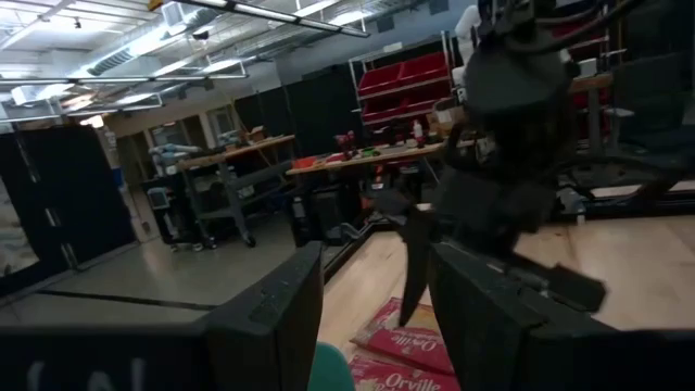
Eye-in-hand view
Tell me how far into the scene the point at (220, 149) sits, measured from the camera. ~403 centimetres
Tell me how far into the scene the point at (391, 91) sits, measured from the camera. ~376 centimetres
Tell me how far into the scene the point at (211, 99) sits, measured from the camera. ~552 centimetres
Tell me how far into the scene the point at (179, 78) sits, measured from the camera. ~551 centimetres
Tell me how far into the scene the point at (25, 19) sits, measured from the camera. ~401 centimetres
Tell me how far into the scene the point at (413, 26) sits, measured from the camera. ~506 centimetres
